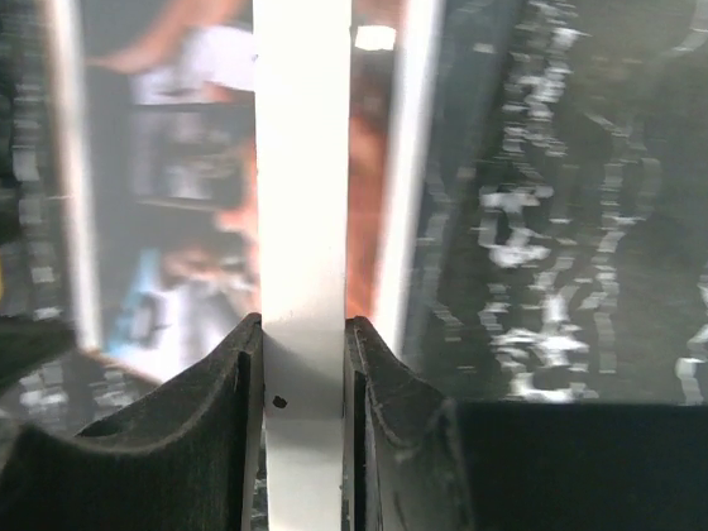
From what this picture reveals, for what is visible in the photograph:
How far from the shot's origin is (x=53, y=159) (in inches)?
17.86

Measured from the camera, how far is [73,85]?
1.352ft

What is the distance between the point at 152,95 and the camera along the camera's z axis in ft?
1.23

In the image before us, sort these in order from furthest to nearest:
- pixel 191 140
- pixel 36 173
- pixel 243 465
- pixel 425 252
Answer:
pixel 36 173 > pixel 191 140 > pixel 425 252 > pixel 243 465

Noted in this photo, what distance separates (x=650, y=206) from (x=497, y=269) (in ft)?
0.25

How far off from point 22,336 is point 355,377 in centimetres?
18.9

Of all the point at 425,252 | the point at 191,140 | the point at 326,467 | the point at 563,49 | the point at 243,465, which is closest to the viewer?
the point at 243,465

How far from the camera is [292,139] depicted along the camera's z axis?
115 mm

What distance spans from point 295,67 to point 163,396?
68mm

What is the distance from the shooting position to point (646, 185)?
0.822ft

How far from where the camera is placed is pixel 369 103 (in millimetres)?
299

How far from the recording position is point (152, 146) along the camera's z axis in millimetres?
389

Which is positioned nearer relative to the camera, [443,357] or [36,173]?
[443,357]

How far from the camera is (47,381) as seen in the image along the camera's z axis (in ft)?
1.83

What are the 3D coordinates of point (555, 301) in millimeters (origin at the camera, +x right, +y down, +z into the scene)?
(103, 18, 284)

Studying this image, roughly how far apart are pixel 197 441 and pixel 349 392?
57 mm

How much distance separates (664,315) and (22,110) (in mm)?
500

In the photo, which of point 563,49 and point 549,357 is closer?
point 563,49

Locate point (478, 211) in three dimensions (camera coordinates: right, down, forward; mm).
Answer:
(65, -28, 291)

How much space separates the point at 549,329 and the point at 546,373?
0.03m

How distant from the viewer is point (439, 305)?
0.32m

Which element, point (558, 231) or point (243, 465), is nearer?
point (243, 465)

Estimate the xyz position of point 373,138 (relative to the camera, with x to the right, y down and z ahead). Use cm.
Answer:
(1.1, -7.0, 30.4)
